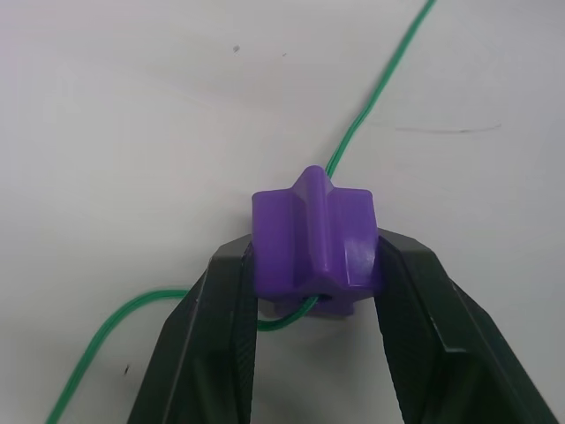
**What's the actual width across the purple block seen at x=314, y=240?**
About 3.0 cm.

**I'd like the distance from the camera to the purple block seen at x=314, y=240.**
About 7.6 cm.

